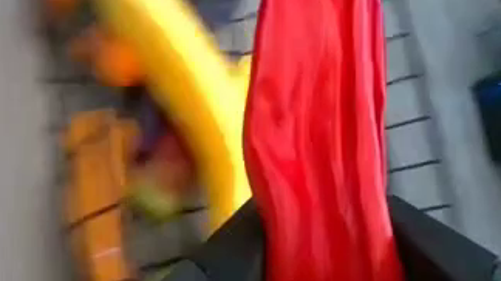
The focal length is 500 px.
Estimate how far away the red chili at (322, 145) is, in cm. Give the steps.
Actual size: about 2.4 cm
Edges: (244, 151), (383, 141)
Size in the image = sqrt((383 - 244)^2 + (151 - 141)^2) = 139 px
Depth = focal length * actual size / size in the image = 500 * 2.4 / 139 = 8.6 cm
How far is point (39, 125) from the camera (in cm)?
27.5
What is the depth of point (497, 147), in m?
2.48
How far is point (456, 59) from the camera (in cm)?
252.6
